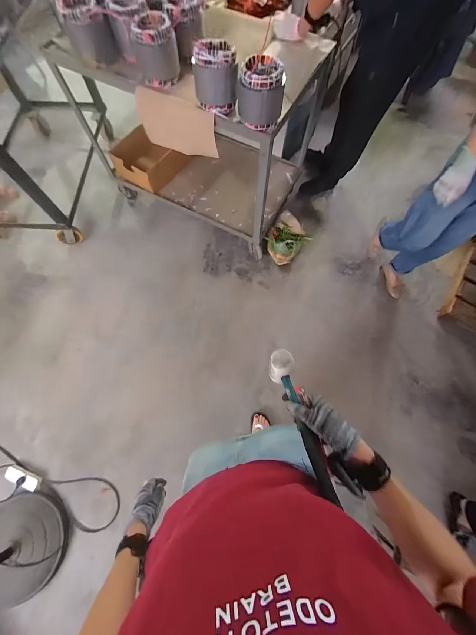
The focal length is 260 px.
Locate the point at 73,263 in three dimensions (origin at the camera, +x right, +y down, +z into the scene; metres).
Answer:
(-0.999, -0.329, 1.555)

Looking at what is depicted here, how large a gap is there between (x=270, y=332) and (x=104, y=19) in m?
1.456

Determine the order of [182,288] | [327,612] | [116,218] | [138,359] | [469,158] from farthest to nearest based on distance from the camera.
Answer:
1. [116,218]
2. [182,288]
3. [138,359]
4. [469,158]
5. [327,612]

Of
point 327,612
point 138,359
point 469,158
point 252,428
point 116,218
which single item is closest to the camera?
point 327,612

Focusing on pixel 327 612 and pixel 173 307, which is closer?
pixel 327 612

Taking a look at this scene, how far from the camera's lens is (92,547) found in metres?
1.103

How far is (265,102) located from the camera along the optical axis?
0.831m

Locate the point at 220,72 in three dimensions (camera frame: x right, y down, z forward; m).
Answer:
(-0.058, -0.788, 0.820)

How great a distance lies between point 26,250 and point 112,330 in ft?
2.511

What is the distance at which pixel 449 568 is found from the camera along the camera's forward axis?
32.2cm

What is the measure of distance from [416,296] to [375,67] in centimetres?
115.3

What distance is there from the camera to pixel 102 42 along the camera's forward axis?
3.175 ft

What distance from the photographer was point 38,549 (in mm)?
1060

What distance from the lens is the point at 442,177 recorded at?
0.869 metres

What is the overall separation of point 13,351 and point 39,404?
1.301ft

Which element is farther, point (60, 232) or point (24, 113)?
point (24, 113)

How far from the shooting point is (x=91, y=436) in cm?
125.4

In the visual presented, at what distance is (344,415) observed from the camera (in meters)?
1.627

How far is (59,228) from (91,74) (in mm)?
772

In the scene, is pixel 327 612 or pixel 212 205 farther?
pixel 212 205

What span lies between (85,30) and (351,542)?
157.5 centimetres

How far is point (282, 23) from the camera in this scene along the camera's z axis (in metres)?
1.070

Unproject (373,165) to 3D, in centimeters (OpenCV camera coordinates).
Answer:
(85.9, -96.8, 162.3)
